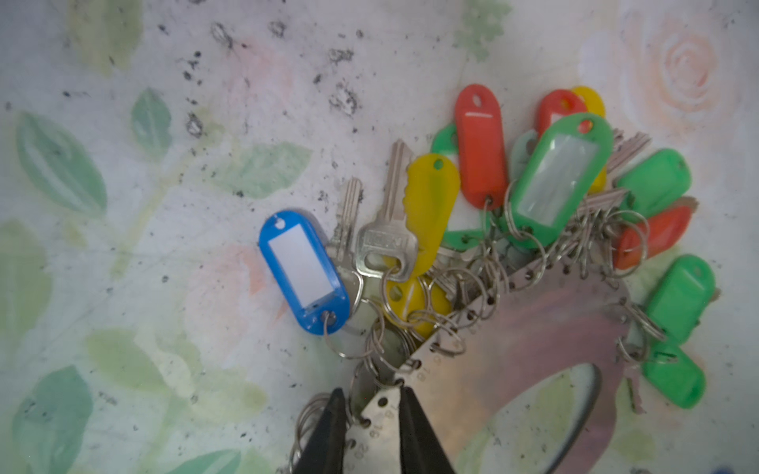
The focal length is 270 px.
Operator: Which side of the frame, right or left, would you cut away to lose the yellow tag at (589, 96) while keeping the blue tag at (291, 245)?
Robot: Right.
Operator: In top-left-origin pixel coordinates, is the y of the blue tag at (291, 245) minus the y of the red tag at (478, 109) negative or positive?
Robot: Positive.
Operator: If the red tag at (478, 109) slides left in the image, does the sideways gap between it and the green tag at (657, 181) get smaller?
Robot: No.
